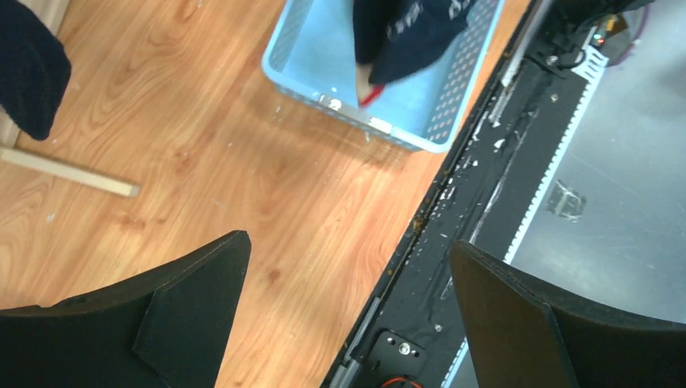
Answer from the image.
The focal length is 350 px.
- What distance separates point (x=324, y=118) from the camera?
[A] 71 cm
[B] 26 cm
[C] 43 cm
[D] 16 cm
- C
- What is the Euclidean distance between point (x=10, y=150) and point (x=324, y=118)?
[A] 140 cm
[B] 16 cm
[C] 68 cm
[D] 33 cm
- D
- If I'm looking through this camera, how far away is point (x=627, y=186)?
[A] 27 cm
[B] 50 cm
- B
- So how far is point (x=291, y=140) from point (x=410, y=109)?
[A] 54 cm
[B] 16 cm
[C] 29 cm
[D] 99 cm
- B
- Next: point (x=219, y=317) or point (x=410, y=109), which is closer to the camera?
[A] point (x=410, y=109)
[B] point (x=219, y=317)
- B
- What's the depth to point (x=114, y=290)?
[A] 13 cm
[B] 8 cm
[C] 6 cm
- B
